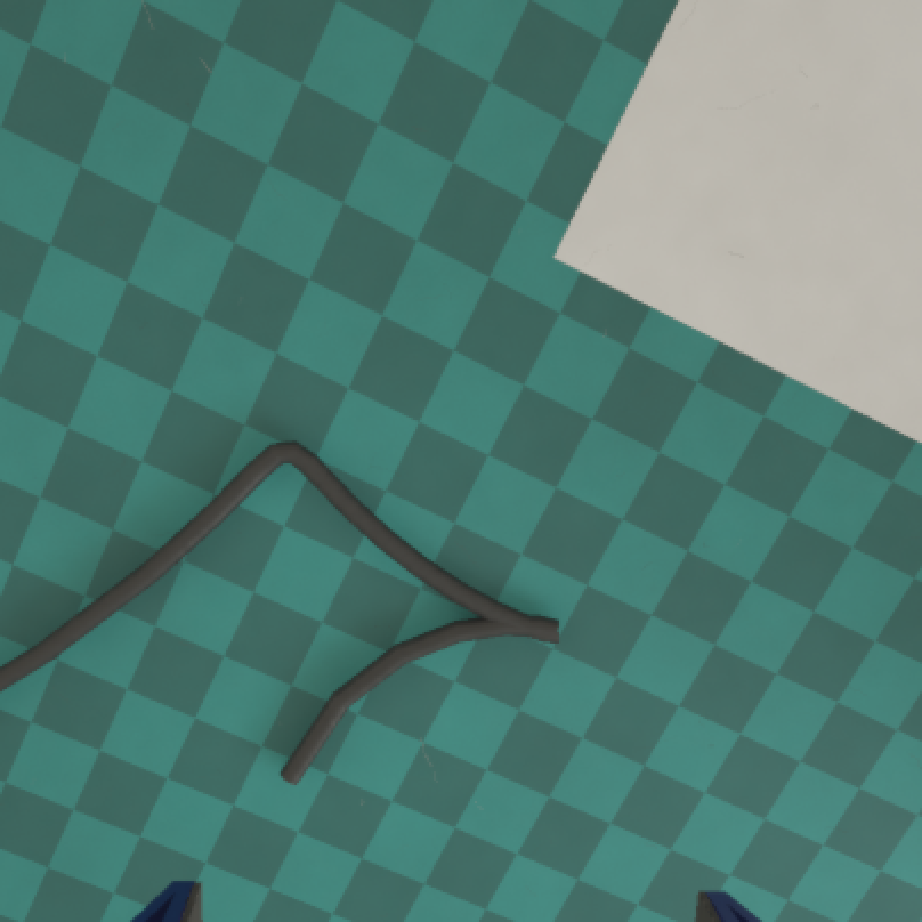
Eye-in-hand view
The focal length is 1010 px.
### How much left-right adjustment before the fingers are lined up with the spot at <783, 829>?
(A) right 10.9 centimetres (B) left 10.9 centimetres
A

### By how much, and which way, is the spot at <706, 322> off to the side of the gripper?
(A) left 7.4 centimetres (B) right 7.4 centimetres
B

### How far must you still advance to be level with the spot at <706, 322>?
(A) 48.6 centimetres (B) 23.9 centimetres (C) 11.7 centimetres
C

### Ignoring left-right and up-down, how far ahead of the fingers along the gripper's axis is the spot at <783, 829>?
(A) 6.1 centimetres (B) 12.4 centimetres
B

